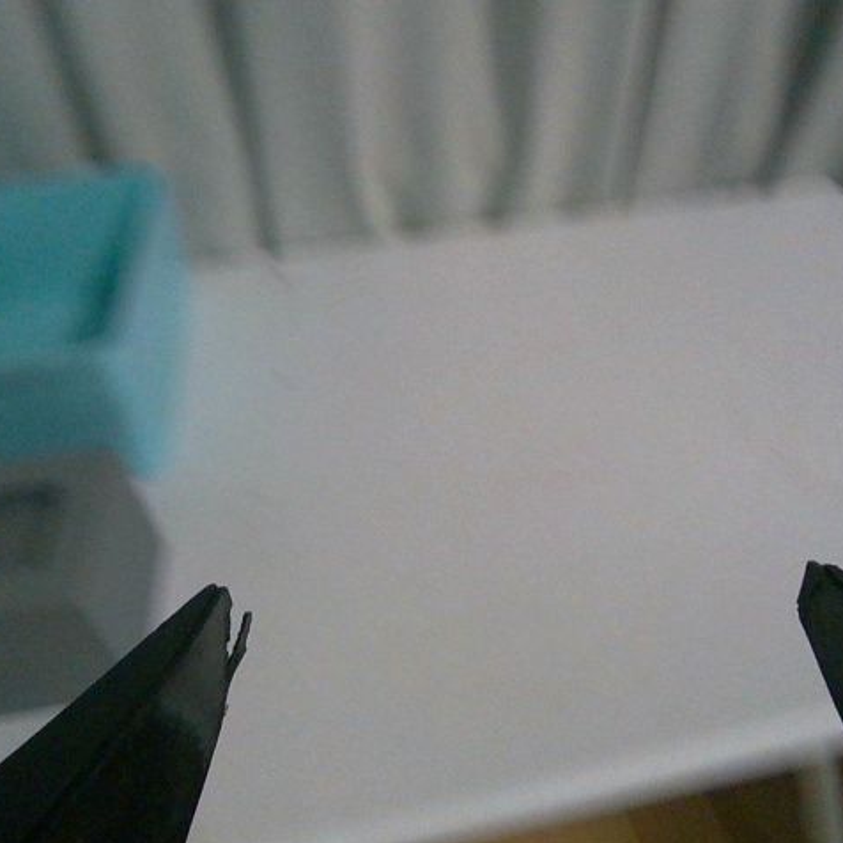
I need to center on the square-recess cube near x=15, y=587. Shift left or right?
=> left
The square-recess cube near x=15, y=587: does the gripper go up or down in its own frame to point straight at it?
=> down
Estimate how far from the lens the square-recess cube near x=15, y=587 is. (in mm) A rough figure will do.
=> 294
